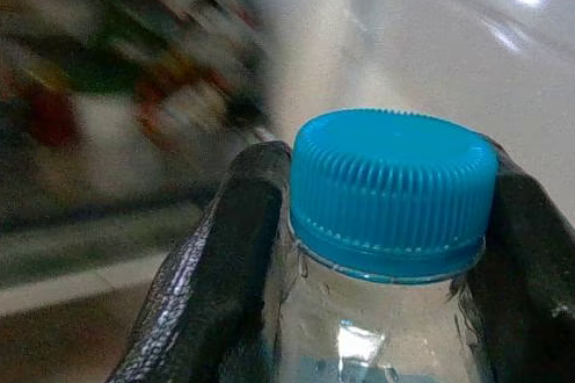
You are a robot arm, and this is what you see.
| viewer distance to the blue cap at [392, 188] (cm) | 5.9 |
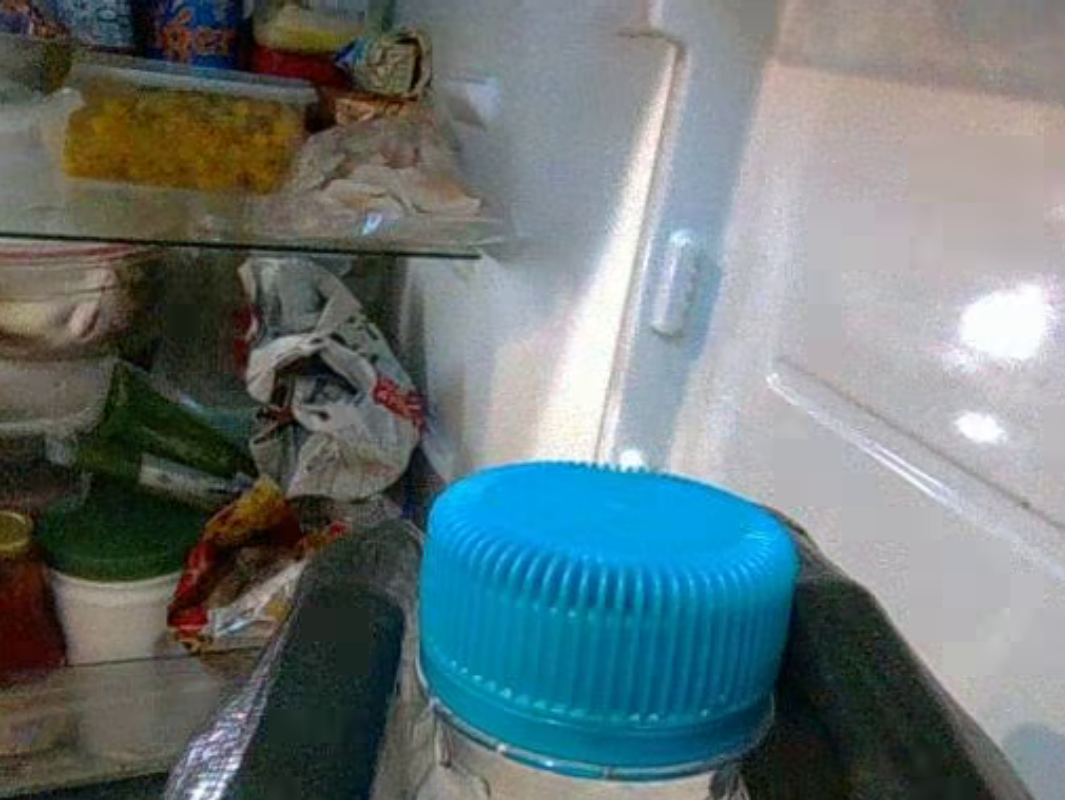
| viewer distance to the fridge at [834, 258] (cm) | 23.3 |
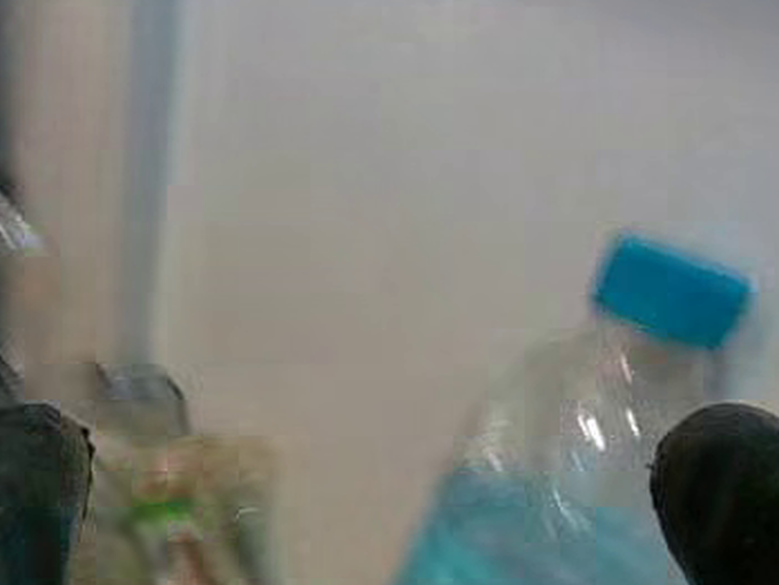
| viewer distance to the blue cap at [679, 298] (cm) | 18.4 |
